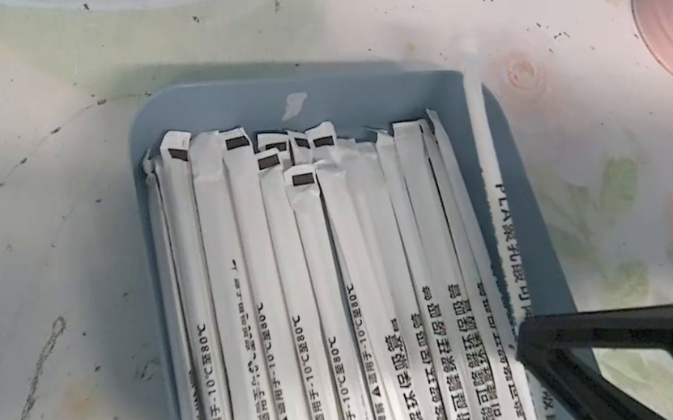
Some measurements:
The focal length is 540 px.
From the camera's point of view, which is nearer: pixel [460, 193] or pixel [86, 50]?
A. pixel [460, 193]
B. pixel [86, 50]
B
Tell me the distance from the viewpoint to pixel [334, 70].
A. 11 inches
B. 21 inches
A
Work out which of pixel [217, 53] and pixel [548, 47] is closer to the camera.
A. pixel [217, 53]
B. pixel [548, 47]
A
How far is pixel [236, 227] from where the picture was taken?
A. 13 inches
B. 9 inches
B
